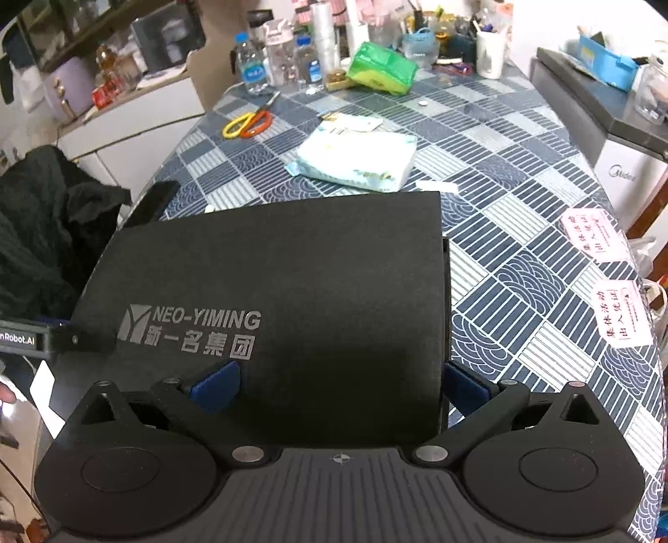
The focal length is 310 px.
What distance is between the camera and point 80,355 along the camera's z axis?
173 mm

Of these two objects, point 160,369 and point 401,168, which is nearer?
point 160,369

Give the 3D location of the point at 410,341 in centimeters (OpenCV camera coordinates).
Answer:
(3.0, 2.3, 13.0)

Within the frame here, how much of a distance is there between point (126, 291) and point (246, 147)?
0.445 metres

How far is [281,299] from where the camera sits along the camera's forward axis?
0.152 metres

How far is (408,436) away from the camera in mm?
113

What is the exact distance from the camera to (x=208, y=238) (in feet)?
0.597

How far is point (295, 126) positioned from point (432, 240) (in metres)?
0.515

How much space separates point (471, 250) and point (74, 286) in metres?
0.720

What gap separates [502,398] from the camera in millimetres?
77

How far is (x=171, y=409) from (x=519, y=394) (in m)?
0.099

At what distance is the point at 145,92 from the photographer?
0.716m

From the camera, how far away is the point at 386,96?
582 mm

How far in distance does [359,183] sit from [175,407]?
0.386 metres

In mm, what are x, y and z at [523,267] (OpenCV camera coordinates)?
(219, -24, 329)

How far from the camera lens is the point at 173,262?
7.16 inches

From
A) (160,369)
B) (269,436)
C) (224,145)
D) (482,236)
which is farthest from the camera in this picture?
(224,145)

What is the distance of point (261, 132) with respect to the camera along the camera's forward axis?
0.561 metres

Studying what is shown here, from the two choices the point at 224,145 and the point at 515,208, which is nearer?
the point at 515,208

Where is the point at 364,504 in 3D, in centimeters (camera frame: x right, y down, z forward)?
(0.4, 3.5, 4.2)

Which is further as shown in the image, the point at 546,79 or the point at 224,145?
the point at 546,79

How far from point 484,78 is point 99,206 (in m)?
0.978

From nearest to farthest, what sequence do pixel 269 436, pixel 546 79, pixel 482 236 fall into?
pixel 269 436 < pixel 482 236 < pixel 546 79
